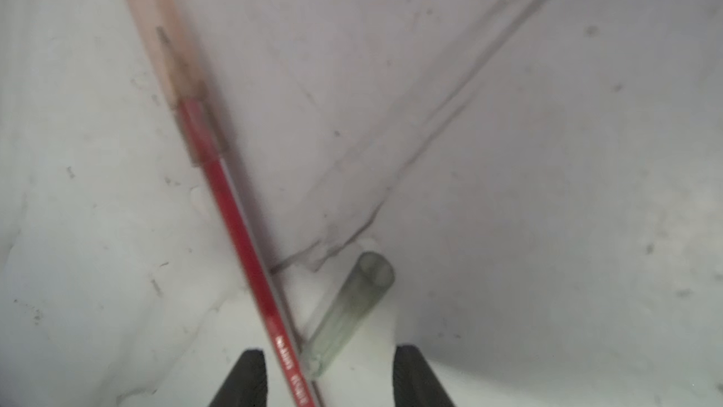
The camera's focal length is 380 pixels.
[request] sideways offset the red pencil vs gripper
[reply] My estimate is 4 cm left.
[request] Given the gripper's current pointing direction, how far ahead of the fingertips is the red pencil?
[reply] Close to 4 cm.
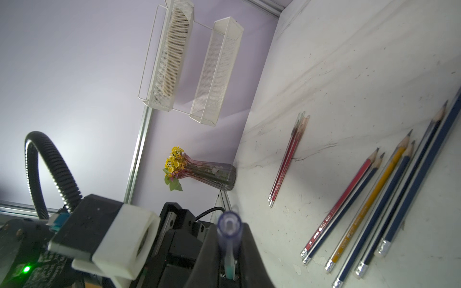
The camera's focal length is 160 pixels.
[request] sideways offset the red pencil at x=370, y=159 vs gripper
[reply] My estimate is 17 cm right.
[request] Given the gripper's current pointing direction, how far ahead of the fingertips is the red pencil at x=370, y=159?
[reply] Close to 10 cm.
